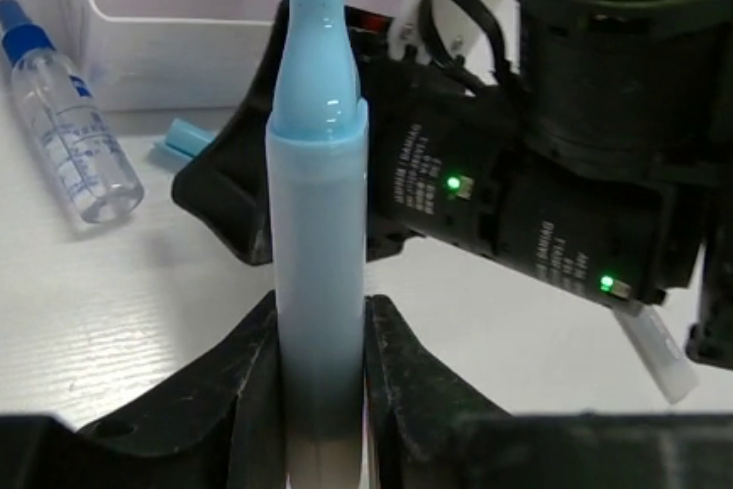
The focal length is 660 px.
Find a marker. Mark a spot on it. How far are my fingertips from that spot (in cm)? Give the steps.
Where the fingertips would meet: pixel (329, 305), depth ≈ 14.9 cm
Marker: pixel (319, 122), depth ≈ 8.9 cm
Ahead = object depth - fingertip depth = 8.9 - 14.9 = -6.0 cm
Right of the fingertips ≈ 0.1 cm
Down from the fingertips ≈ -3.1 cm
Straight-line distance = √(ahead² + right² + down²) = √((-6.0)² + 0.1² + (-3.1)²) = 6.8 cm
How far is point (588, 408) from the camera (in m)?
0.385
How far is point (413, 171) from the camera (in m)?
0.236
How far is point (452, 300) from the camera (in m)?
0.382
